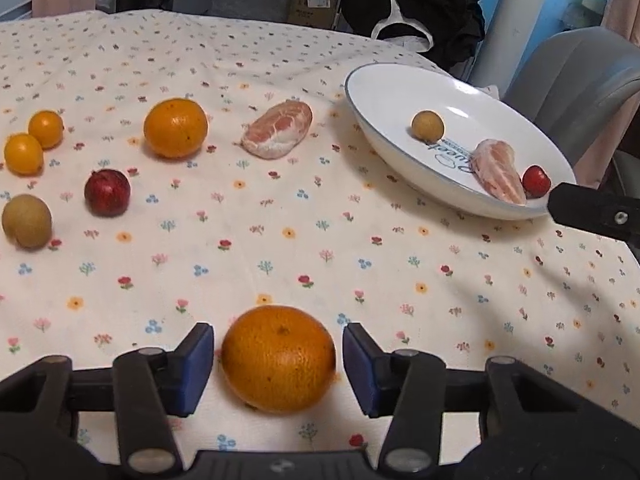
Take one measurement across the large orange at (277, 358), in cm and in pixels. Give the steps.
True size ≈ 3.9 cm
Endpoints: (277, 305), (277, 415)
Size in the image = 415 - 305 = 110 px
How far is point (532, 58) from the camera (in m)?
1.086
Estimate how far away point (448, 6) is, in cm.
105.2
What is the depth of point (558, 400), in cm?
7.2
